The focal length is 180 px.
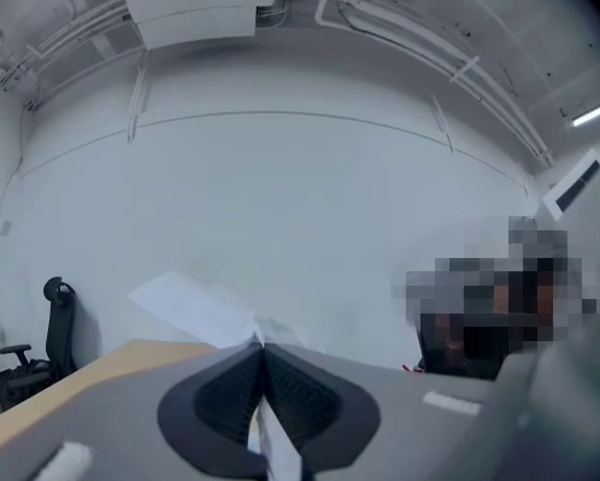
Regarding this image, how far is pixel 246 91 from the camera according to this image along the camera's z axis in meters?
1.109

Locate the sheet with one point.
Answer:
(193, 305)

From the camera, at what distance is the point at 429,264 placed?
1.234 metres

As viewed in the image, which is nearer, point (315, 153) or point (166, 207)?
point (166, 207)

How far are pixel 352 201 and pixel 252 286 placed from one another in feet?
2.591

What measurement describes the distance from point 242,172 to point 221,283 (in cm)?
65.5

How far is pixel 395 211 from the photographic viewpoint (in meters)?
1.216

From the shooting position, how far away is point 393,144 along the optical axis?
51.84 inches

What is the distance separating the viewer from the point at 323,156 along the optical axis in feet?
3.760

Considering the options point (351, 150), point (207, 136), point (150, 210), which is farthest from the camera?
point (351, 150)

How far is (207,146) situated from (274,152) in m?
0.418

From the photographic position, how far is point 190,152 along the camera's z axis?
95.4cm

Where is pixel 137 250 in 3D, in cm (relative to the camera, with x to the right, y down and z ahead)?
(-93.0, 4.0, 79.9)

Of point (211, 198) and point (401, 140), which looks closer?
point (211, 198)

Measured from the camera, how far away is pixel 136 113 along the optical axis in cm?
89.2

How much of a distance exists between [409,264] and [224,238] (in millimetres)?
1196

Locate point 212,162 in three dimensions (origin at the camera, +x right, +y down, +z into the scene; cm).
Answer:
(-50.9, -48.6, 97.7)

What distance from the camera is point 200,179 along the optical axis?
94.6 cm
